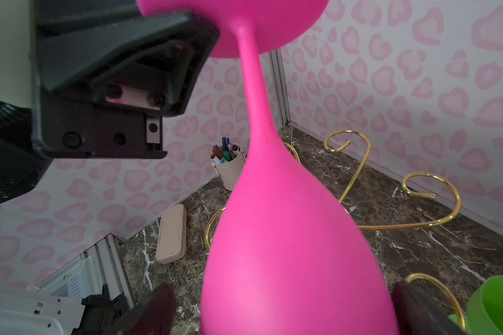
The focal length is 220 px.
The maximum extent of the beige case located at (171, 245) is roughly 0.164 metres.
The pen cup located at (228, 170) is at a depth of 0.673 metres.
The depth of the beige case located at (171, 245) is 0.597 metres.
